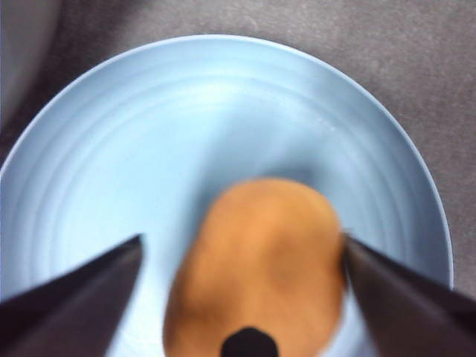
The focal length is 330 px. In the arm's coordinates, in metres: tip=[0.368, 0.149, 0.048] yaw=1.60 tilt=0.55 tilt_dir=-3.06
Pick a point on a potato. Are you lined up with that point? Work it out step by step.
Potato: at (259, 260)
Spot straight below the gripper: (243, 242)
Gap right in the image ≈ 0.006 m
Gap up in the image ≈ -0.005 m
Image right, in the arm's axes = (cos(yaw), sin(yaw)) = (cos(1.60), sin(1.60)) = (-0.029, 1.000)
Image up, in the arm's axes = (-sin(yaw), cos(yaw)) = (-1.000, -0.029)
Move = gap right · image right + gap up · image up = 0.006 · (-0.029, 1.000) + (-0.005) · (-1.000, -0.029) = (0.005, 0.006) m
Goal = tip + move = (0.368, 0.149) + (0.005, 0.006) = (0.373, 0.155) m
Distance to move = √(0.005² + 0.006²) = 0.008 m
Lined up (within 0.02 m)? 0.008 < 0.02, so yes
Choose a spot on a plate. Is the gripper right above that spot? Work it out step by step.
Plate: at (185, 149)
Spot straight below the gripper: (243, 242)
Gap right in the image ≈ -0.030 m
Gap up in the image ≈ 0.045 m
Image right, in the arm's axes = (cos(yaw), sin(yaw)) = (cos(1.60), sin(1.60)) = (-0.029, 1.000)
Image up, in the arm's axes = (-sin(yaw), cos(yaw)) = (-1.000, -0.029)
Move = gap right · image right + gap up · image up = -0.030 · (-0.029, 1.000) + 0.045 · (-1.000, -0.029) = (-0.044, -0.031) m
Goal = tip + move = (0.368, 0.149) + (-0.044, -0.031) = (0.324, 0.118) m
Distance to move = √((-0.044)² + (-0.031)²) = 0.054 m
Lined up (within 0.02 m)? 0.054 ≥ 0.02, so no
